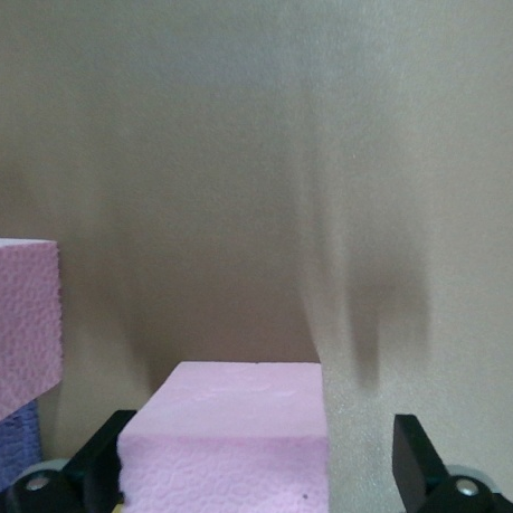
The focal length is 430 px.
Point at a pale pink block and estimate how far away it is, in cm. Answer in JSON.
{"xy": [225, 452], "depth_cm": 11.7}
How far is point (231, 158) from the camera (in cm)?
16.8
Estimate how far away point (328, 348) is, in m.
0.18
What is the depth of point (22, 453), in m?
0.17
